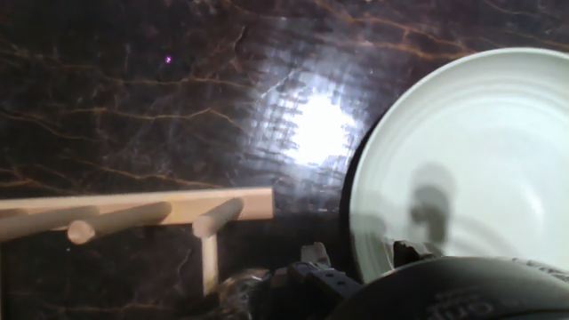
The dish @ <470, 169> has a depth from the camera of 25.7cm.
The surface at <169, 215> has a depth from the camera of 23.6cm.
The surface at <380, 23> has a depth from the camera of 26.2cm.
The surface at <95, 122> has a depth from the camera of 25.8cm.
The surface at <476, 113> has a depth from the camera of 25.8cm.
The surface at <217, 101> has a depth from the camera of 25.9cm.
